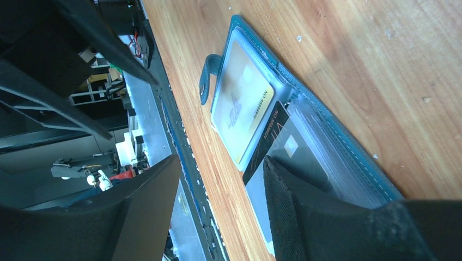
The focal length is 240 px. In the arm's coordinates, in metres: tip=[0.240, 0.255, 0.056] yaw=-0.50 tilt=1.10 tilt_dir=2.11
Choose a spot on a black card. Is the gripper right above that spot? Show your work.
Black card: pixel (279, 116)
Where the gripper would land: (257, 148)
Error right in the image ≈ 0.022 m
Error up in the image ≈ 0.031 m
Image right, in the arm's axes = (cos(yaw), sin(yaw)) = (cos(-0.50), sin(-0.50)) = (0.878, -0.479)
Image up, in the arm's axes = (-sin(yaw), cos(yaw)) = (0.479, 0.878)
Move = error right · image right + error up · image up = 0.022 · (0.878, -0.479) + 0.031 · (0.479, 0.878) = (0.034, 0.017) m
New position = tip + move = (0.240, 0.255) + (0.034, 0.017) = (0.274, 0.272) m
Distance to move = √(0.034² + 0.017²) = 0.038 m
Lined up (within 0.02 m)? 0.038 ≥ 0.02, so no
